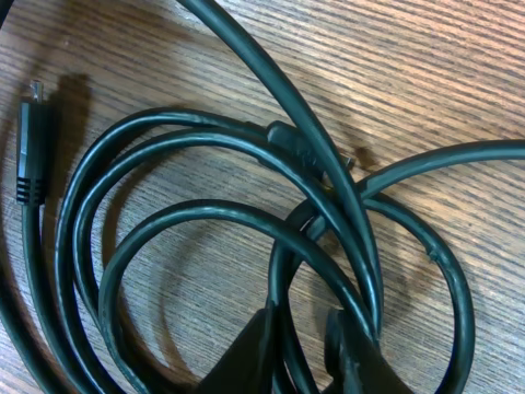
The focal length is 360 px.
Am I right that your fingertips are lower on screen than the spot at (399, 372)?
no
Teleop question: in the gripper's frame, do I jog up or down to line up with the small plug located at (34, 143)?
up
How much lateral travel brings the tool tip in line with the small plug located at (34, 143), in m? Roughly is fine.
left: 0.10 m
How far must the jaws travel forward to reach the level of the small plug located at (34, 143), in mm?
49 mm
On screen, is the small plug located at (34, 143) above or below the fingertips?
above
